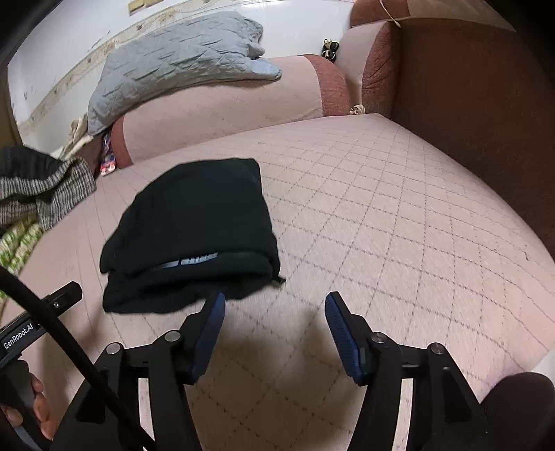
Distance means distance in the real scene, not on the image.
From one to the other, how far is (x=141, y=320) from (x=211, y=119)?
553 millimetres

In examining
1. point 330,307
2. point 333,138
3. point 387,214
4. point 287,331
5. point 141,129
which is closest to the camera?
point 330,307

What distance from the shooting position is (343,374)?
11.2 centimetres

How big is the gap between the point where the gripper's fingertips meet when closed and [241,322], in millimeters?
46

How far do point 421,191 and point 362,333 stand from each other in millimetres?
246

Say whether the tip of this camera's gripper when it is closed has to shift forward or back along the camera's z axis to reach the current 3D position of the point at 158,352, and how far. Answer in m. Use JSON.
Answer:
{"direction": "back", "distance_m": 0.067}

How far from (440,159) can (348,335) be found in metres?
0.412

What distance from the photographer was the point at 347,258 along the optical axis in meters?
0.178

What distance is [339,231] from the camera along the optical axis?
0.672 ft

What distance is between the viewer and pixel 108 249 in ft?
0.578

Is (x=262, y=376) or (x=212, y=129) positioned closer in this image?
(x=262, y=376)

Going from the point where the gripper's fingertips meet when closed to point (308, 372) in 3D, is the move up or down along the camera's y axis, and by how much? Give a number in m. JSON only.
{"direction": "down", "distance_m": 0.051}

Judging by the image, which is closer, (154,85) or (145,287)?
(145,287)

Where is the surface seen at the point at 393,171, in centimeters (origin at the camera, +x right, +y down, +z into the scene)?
(18.0, -10.1, 27.5)

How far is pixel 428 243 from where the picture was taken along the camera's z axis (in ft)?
0.550

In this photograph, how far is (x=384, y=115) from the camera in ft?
1.803

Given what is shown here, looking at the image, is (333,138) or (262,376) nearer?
(262,376)

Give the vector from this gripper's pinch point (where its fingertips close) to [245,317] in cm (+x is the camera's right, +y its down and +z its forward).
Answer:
(-2.4, 2.5, 2.8)

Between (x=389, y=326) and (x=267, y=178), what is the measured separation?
0.250m

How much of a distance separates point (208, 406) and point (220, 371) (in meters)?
0.029

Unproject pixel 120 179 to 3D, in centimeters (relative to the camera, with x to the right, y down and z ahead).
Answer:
(-41.7, -16.0, 45.3)

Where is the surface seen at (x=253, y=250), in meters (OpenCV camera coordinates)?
(-0.015, 0.008, 0.148)

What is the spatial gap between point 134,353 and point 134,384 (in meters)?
0.014

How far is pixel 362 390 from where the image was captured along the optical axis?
10.1 centimetres

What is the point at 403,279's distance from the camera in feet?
0.488

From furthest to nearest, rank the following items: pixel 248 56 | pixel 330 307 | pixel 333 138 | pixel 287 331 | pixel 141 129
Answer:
pixel 141 129 > pixel 248 56 > pixel 333 138 > pixel 287 331 > pixel 330 307

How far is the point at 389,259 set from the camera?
167mm
